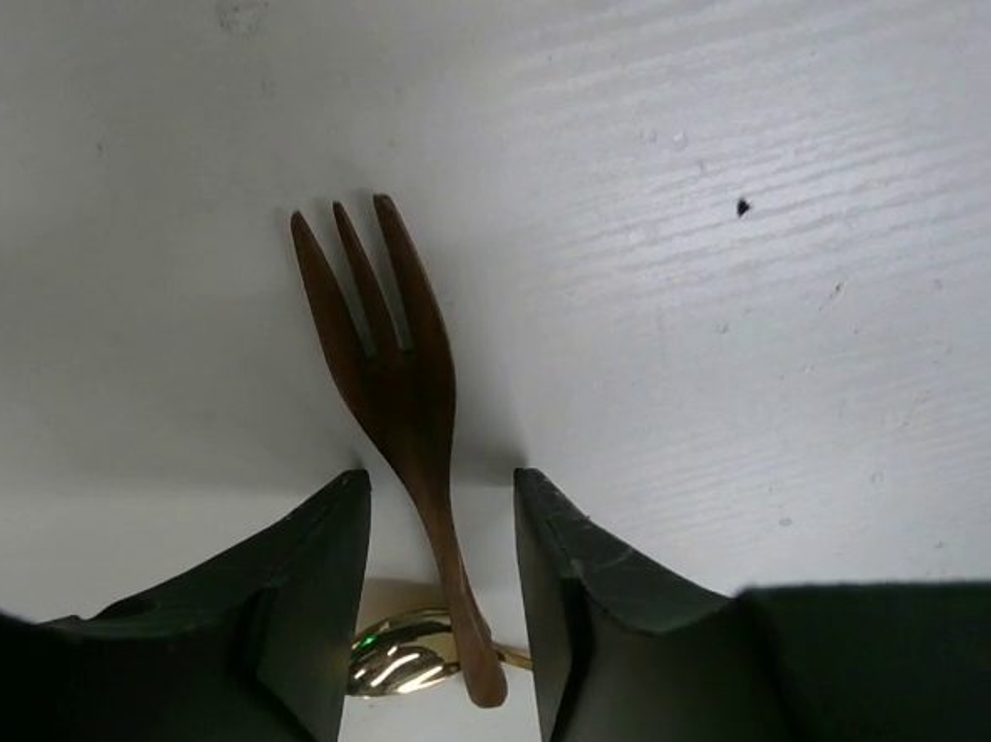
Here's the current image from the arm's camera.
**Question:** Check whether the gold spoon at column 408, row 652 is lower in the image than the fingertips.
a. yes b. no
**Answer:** a.

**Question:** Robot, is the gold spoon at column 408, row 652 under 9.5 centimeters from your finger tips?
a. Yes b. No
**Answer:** a.

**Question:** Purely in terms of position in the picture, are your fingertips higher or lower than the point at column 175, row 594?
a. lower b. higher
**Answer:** b.

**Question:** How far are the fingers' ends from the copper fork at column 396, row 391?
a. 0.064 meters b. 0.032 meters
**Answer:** b.

